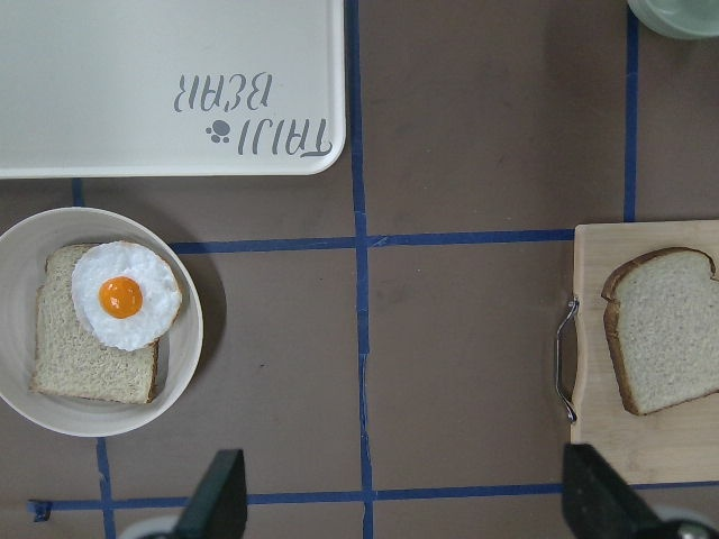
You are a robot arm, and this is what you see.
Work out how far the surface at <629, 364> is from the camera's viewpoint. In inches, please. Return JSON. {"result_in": 18}
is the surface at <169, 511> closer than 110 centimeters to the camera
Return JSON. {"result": true}
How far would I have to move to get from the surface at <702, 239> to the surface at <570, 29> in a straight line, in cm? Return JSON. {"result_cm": 21}
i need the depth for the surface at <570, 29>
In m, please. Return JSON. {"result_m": 0.44}
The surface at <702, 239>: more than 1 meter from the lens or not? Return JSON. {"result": false}
